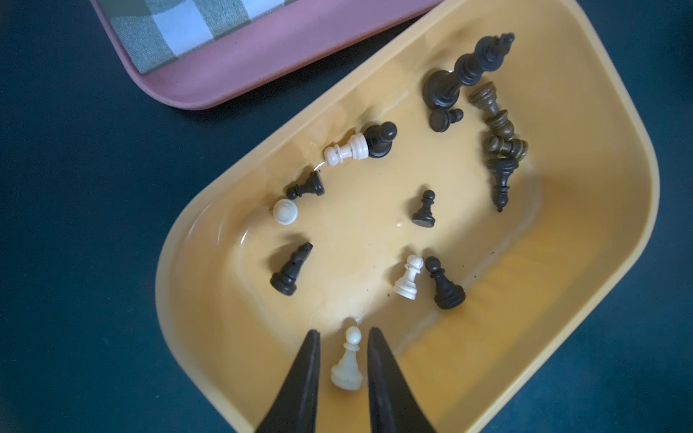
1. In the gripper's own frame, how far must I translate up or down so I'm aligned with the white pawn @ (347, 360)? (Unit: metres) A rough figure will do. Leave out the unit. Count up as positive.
-0.07
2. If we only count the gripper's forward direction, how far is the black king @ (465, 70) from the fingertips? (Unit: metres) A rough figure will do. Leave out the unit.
0.10
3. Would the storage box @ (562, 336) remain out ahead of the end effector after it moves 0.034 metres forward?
no
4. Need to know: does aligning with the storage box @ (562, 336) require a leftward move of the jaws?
no
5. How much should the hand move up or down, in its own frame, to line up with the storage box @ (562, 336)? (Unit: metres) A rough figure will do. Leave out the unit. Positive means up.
-0.02
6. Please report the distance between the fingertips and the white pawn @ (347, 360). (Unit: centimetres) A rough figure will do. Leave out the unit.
8
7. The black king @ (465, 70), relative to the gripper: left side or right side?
right
